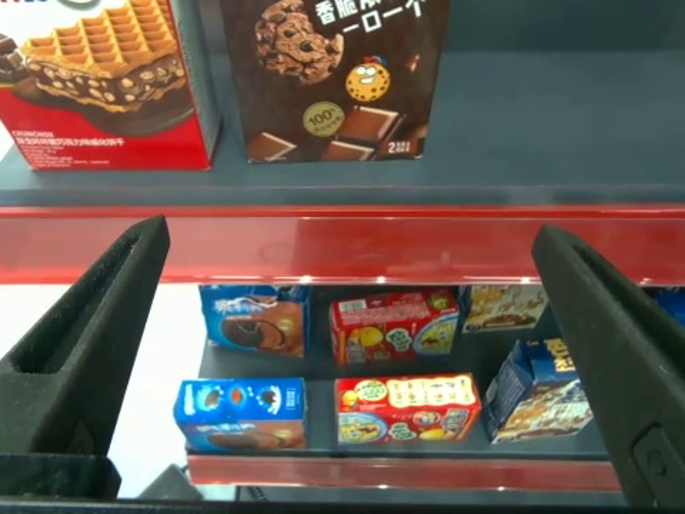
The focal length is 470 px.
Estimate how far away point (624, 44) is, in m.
0.308
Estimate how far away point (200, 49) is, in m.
0.221
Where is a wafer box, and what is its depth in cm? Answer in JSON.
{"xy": [87, 69], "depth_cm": 19.7}
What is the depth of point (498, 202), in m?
0.226
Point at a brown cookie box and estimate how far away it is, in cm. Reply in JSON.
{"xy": [280, 90], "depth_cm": 20.9}
